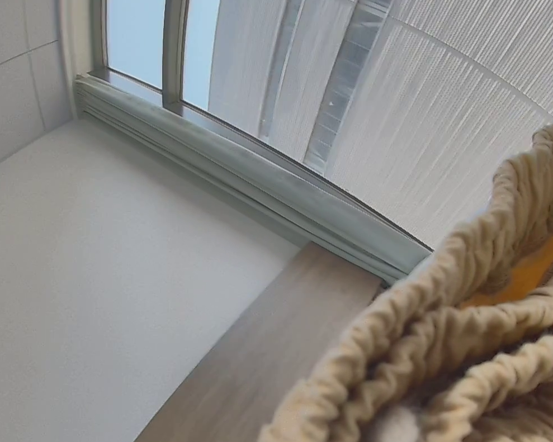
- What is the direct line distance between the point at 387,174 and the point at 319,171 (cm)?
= 31.5
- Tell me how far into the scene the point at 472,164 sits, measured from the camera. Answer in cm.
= 85.2
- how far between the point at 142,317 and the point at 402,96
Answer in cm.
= 122.3
